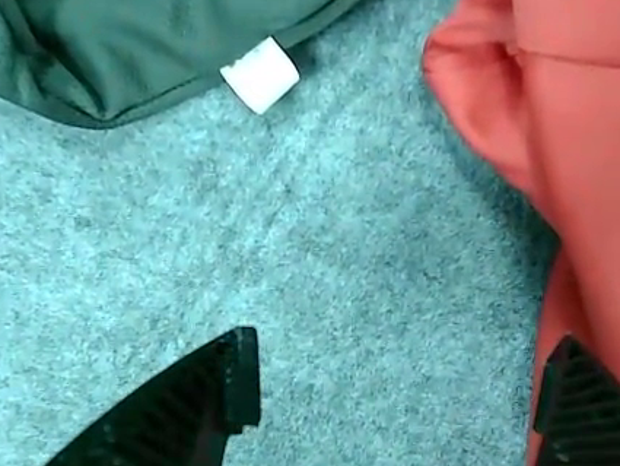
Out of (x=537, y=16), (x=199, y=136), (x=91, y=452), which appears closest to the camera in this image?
(x=91, y=452)

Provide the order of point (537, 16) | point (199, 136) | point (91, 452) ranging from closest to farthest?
point (91, 452), point (537, 16), point (199, 136)

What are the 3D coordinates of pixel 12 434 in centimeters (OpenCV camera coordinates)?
(-8.8, 5.9, 19.3)

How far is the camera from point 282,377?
0.19m

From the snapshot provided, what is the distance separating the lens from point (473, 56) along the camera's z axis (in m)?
0.15

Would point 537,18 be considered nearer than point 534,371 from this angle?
Yes

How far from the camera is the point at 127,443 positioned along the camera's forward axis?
3.79 inches

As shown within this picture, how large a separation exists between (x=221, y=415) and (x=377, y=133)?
0.273 ft

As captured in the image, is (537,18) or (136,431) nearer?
(136,431)

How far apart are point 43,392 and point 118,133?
7.9 cm

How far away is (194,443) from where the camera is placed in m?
0.10

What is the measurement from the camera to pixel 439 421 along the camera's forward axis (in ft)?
0.62

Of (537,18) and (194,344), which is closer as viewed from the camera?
(537,18)

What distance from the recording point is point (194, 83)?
15.7cm

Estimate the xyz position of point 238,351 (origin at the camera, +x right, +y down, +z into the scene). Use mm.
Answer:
(-13, 22, 124)

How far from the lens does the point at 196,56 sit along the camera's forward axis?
150 millimetres

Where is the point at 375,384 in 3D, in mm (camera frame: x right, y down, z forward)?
(18, 43, 187)

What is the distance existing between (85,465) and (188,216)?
0.09 meters

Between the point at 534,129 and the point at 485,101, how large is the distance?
13 mm

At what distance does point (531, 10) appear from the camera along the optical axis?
131 mm

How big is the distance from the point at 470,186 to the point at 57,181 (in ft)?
0.35

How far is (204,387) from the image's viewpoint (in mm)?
113

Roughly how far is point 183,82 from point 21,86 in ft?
0.12
